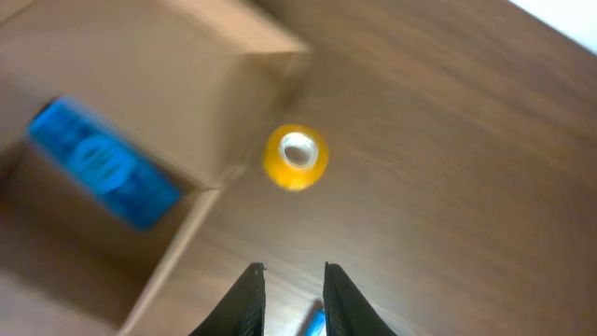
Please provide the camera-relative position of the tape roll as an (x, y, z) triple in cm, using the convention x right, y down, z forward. 0.1, -1.6, 33.8
